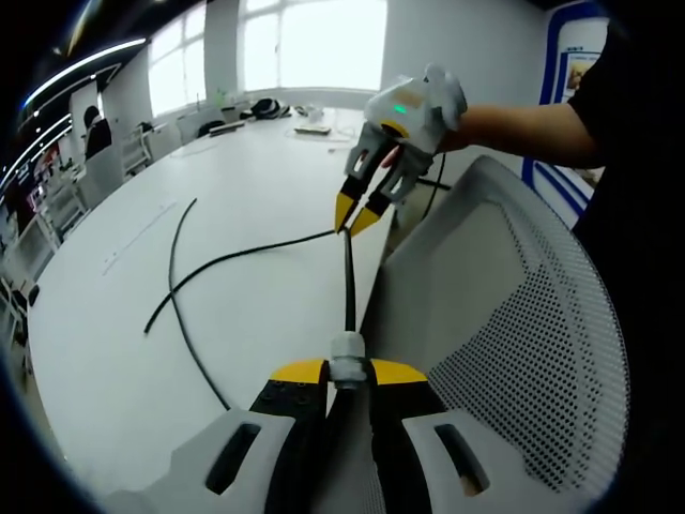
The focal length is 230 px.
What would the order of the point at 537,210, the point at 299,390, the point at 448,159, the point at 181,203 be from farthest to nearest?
the point at 448,159 > the point at 181,203 > the point at 537,210 > the point at 299,390

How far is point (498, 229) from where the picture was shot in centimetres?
17.2

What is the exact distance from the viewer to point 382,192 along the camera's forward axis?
23.1cm

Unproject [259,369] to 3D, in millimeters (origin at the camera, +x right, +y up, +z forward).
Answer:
(-104, -135, 235)

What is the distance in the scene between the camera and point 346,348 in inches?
4.63

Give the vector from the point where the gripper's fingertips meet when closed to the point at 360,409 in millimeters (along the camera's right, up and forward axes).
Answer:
(13, -114, 101)

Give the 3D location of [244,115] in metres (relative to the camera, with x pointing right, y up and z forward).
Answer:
(-0.688, 0.971, 1.200)

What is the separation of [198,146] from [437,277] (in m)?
1.23

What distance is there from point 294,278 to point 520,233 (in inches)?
11.78

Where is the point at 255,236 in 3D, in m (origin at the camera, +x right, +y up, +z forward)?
(-0.171, 0.042, 0.403)

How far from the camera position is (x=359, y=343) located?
0.401 feet

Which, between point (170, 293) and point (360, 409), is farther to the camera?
point (170, 293)

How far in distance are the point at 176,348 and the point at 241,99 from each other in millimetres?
2678

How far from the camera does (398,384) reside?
8.2 centimetres

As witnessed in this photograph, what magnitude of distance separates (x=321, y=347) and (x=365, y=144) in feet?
0.80

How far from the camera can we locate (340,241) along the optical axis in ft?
1.33

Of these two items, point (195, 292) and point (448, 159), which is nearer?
point (195, 292)

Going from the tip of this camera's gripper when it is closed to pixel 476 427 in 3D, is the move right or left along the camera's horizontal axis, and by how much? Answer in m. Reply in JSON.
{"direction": "right", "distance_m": 0.036}

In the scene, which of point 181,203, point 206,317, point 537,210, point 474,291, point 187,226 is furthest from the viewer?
point 181,203

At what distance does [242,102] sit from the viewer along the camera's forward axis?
1818 millimetres

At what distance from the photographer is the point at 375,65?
153.2 centimetres

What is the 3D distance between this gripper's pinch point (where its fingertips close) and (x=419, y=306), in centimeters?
15.1

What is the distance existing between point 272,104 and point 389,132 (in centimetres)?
138.0

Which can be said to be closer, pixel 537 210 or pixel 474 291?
pixel 537 210

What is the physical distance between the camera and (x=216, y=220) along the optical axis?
43.4 cm

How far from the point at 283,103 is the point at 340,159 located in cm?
93.1

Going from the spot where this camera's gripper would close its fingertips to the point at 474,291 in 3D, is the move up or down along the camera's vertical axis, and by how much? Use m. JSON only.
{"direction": "up", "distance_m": 0.029}
